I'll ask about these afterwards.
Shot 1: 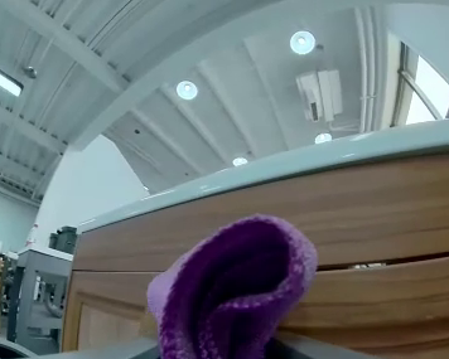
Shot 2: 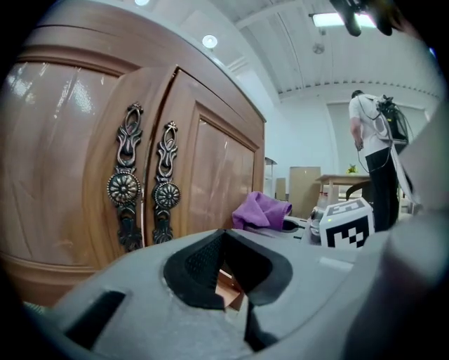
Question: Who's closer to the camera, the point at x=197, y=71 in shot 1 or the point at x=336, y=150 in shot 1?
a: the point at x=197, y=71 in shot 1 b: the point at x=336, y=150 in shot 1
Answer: b

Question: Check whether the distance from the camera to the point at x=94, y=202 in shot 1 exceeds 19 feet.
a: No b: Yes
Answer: a

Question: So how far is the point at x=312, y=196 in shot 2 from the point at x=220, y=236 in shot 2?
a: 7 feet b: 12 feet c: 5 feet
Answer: a

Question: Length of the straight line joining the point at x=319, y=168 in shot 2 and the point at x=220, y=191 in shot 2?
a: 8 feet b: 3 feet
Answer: a

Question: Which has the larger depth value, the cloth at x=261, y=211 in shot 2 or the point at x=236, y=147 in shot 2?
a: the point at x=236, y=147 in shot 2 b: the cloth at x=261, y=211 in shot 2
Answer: a

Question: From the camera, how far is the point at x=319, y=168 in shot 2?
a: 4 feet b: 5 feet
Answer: b

